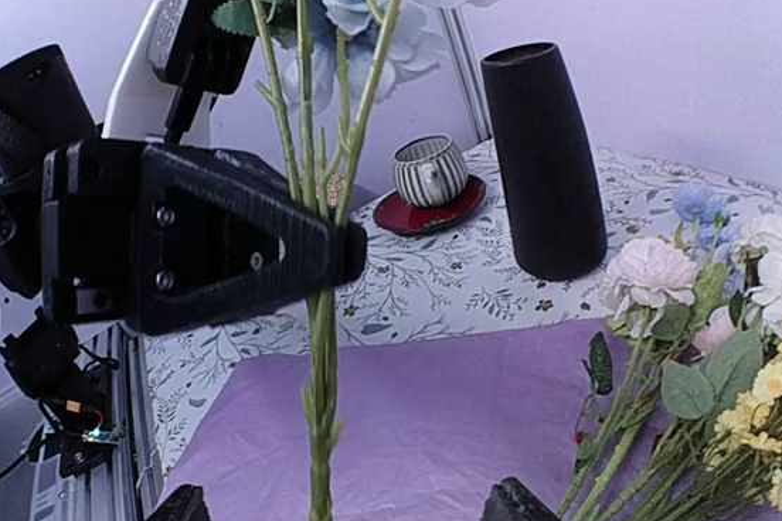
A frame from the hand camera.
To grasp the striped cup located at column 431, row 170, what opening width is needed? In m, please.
0.093
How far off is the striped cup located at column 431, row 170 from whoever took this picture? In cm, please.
57.7
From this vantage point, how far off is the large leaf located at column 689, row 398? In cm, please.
22.0
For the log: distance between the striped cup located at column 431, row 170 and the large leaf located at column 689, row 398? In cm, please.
41.5
